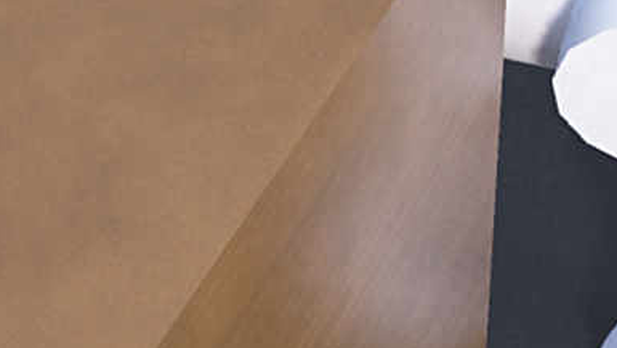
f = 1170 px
1. Pixel [593, 345] — depth?
0.864 m.
2. Pixel [95, 106] — depth?
0.311 m.
3. Pixel [508, 316] — depth?
0.883 m.
4. Pixel [61, 92] — depth?
0.314 m.
5. Pixel [518, 182] — depth?
0.948 m.
6. Pixel [423, 337] — depth?
0.514 m.
7. What's the distance to pixel [213, 167] from the camera position?
0.296 m.
